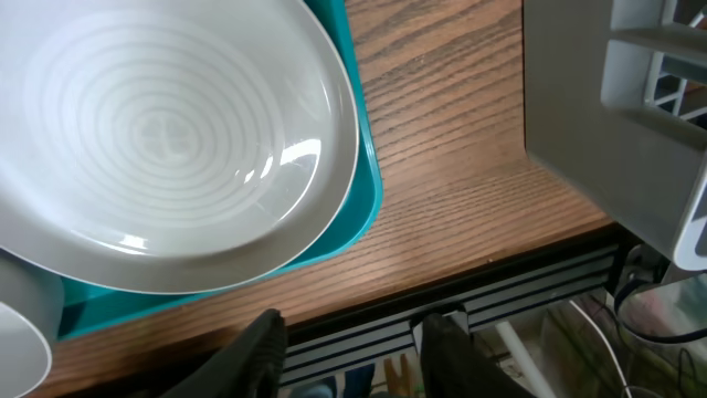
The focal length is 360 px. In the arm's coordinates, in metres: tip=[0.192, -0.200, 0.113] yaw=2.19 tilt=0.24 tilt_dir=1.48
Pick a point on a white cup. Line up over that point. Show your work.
White cup: pixel (30, 286)
Where the gripper would land: (312, 137)
Offset right in the image ≈ -0.147 m
Offset up in the image ≈ -0.057 m
Image right, in the arm's axes = (cos(yaw), sin(yaw)) = (cos(2.19), sin(2.19)) = (-0.580, 0.814)
Image up, in the arm's axes = (-sin(yaw), cos(yaw)) = (-0.814, -0.580)
Move = offset right × image right + offset up × image up = -0.147 × (-0.580, 0.814) + (-0.057) × (-0.814, -0.580) = (0.132, -0.087) m
Goal = tip + move = (0.192, -0.200) + (0.132, -0.087) = (0.324, -0.287) m
Distance to move = √(0.132² + (-0.087)²) = 0.158 m
Lined up already (within 0.02 m)? 0.158 ≥ 0.02, so no
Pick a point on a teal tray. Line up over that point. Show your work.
Teal tray: pixel (99, 307)
Where the gripper would land: (312, 137)
Offset right in the image ≈ -0.142 m
Offset up in the image ≈ -0.105 m
Image right, in the arm's axes = (cos(yaw), sin(yaw)) = (cos(2.19), sin(2.19)) = (-0.580, 0.814)
Image up, in the arm's axes = (-sin(yaw), cos(yaw)) = (-0.814, -0.580)
Move = offset right × image right + offset up × image up = -0.142 × (-0.580, 0.814) + (-0.105) × (-0.814, -0.580) = (0.168, -0.055) m
Goal = tip + move = (0.192, -0.200) + (0.168, -0.055) = (0.360, -0.255) m
Distance to move = √(0.168² + (-0.055)²) = 0.177 m
Lined up already (within 0.02 m)? 0.177 ≥ 0.02, so no
